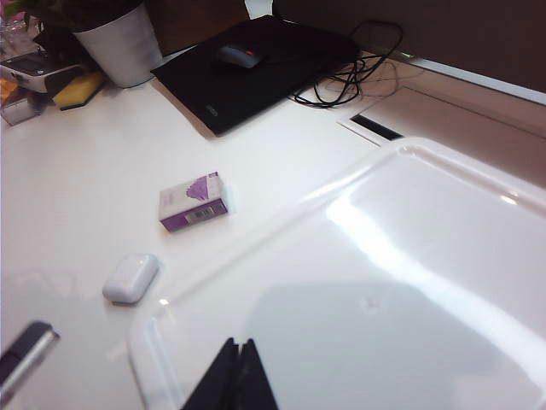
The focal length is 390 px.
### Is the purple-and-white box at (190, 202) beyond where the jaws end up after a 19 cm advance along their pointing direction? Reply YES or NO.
YES

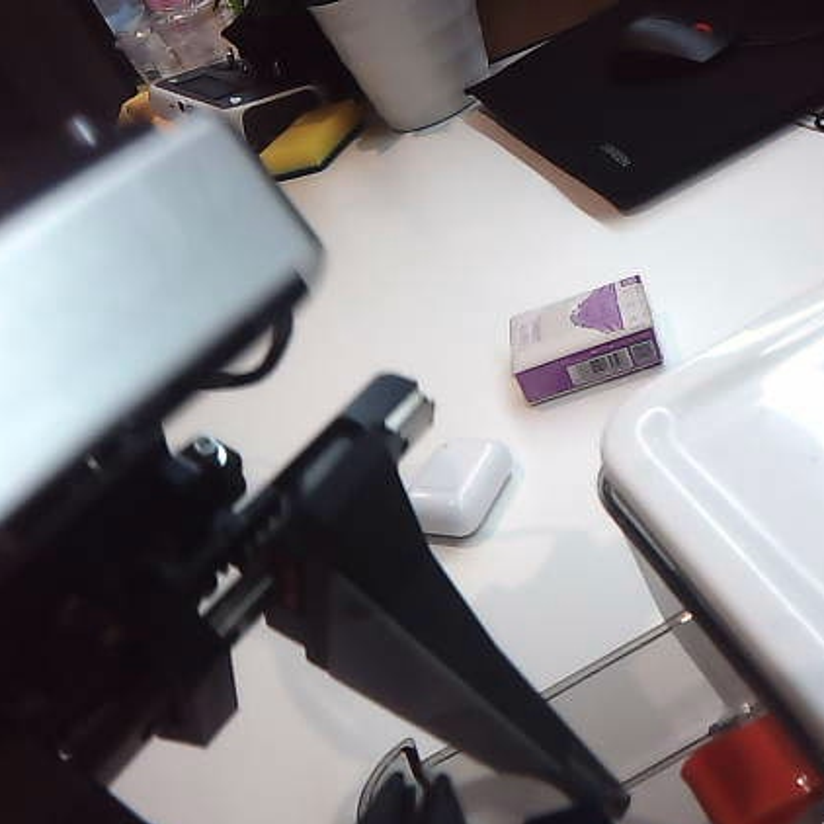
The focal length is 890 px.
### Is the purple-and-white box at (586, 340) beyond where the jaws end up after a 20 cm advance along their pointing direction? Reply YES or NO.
YES

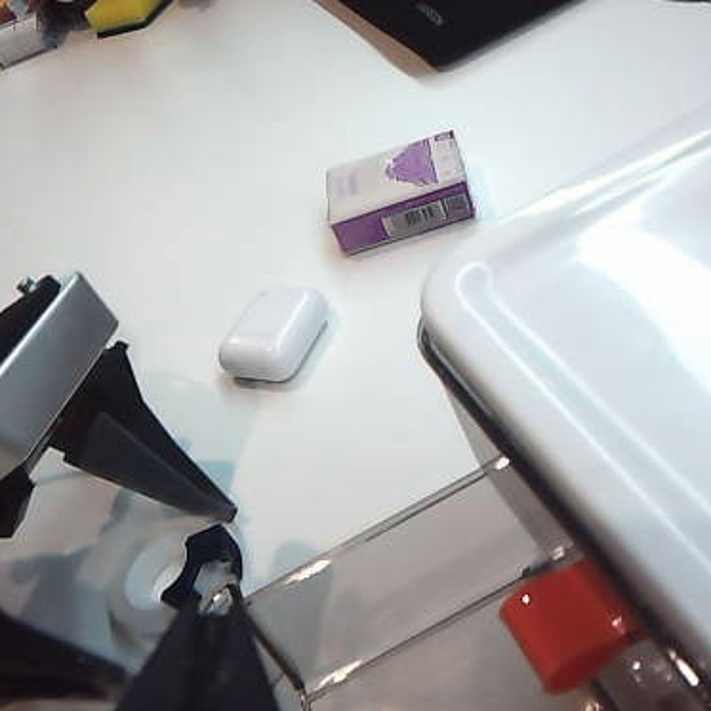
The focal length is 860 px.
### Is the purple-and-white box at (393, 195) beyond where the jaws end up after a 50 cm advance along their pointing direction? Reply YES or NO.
NO

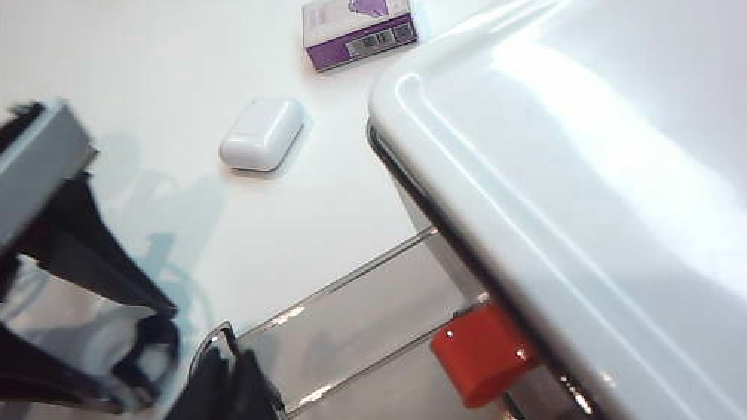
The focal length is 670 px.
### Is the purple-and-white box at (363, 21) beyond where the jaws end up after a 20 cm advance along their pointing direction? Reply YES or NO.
YES

